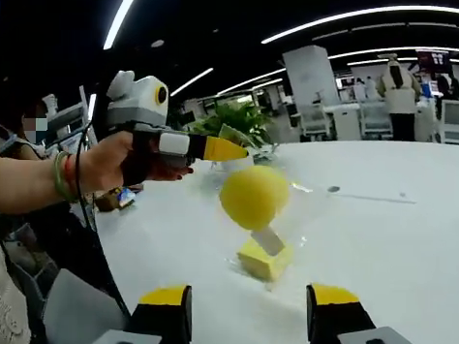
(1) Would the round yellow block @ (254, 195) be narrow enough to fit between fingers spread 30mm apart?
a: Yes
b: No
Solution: b
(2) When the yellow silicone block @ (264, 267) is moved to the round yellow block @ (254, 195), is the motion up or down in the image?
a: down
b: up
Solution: b
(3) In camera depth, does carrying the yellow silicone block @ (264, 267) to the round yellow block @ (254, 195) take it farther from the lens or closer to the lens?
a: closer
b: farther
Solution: a
